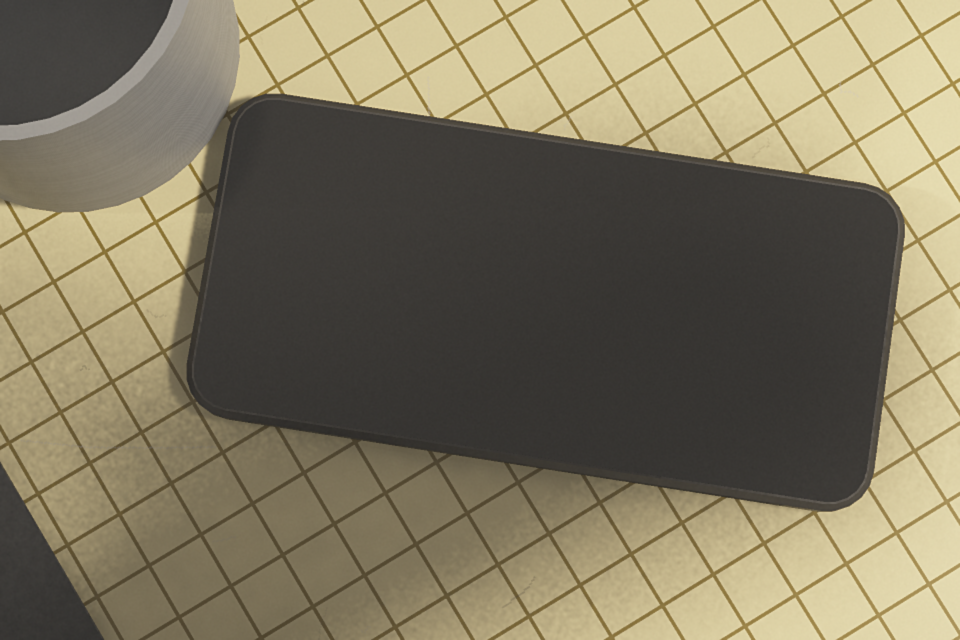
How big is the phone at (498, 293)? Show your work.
Physical size ≈ 15.8 cm
Endpoints: (207, 249), (889, 354)
Size in pixels = √((889 - 207)² + (354 - 249)²) = 690 px
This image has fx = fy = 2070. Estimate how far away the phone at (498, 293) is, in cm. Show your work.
Depth = focal length × physical size / size in pixels = 2070 × 15.8 / 690 = 47.4 cm
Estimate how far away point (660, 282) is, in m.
0.47
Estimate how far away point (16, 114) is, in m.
0.48
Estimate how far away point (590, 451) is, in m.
0.47
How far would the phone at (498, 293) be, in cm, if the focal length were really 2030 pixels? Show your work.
Depth = focal length × physical size / size in pixels = 2030 × 15.8 / 690 = 46.5 cm
